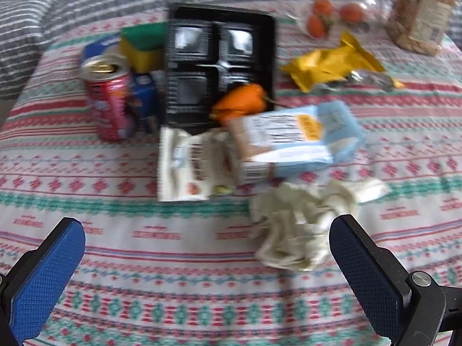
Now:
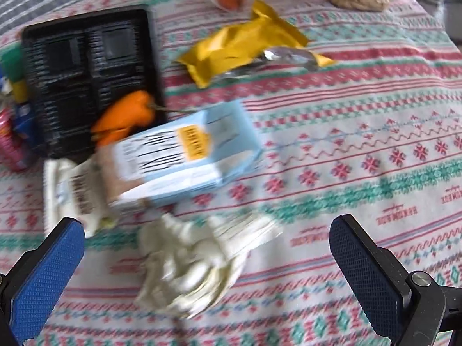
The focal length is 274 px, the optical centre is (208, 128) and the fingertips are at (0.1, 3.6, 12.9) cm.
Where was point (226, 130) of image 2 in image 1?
[335, 121]
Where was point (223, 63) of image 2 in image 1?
[321, 75]
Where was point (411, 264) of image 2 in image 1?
out of view
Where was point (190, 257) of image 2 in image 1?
[319, 208]
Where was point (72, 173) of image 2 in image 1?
[193, 140]
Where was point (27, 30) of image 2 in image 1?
[176, 6]
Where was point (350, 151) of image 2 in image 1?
[418, 155]
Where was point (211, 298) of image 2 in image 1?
[329, 251]
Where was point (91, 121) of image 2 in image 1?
[210, 102]
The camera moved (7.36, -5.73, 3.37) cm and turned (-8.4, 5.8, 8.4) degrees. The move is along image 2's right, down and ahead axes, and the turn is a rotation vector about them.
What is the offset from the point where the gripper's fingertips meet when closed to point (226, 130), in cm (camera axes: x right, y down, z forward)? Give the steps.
In image 1: (335, 121)
Lens distortion: too large to triangulate
Estimated depth ≈ 20.2 cm
Right of the camera = (x - centre x) * depth / focal length = (226 - 208) * 20.2 / 274 = 1.3 cm
Down from the camera = (y - centre y) * depth / focal length = (130 - 128) * 20.2 / 274 = 0.1 cm
From the fingertips = (right, down, depth) - fingertips = (1.3, 0.1, 20.2) - (0.1, 3.6, 12.9) = (1.2, -3.5, 7.3) cm
Would closing now pinch that exact spot? no
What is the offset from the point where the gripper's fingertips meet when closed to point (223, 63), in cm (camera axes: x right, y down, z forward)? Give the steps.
In image 1: (321, 75)
Lens distortion: too large to triangulate
Estimated depth ≈ 25.5 cm
Right of the camera ≈ 1.5 cm
Down from the camera ≈ -6.2 cm
From the fingertips = (right, down, depth) - fingertips = (1.5, -6.2, 25.5) - (0.1, 3.6, 12.9) = (1.4, -9.8, 12.6) cm
Would closing now pinch that exact spot? no
